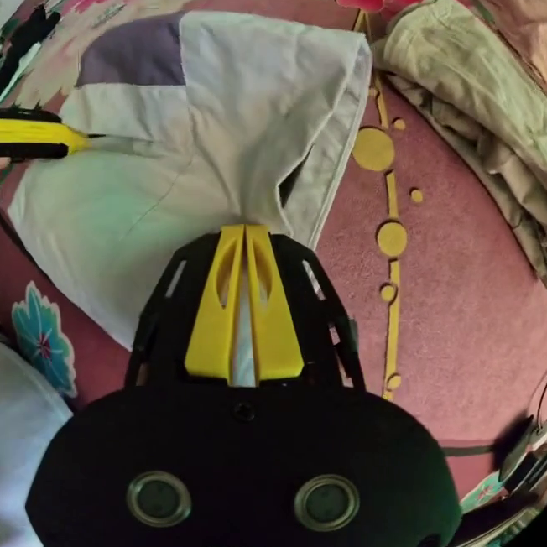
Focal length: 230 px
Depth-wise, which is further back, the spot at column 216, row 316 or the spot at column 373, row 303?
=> the spot at column 373, row 303
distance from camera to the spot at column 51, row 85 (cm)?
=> 24.0 cm
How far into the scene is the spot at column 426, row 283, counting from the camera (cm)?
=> 21.3 cm
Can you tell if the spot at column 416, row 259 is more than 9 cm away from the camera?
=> yes
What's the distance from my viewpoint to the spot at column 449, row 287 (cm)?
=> 21.1 cm
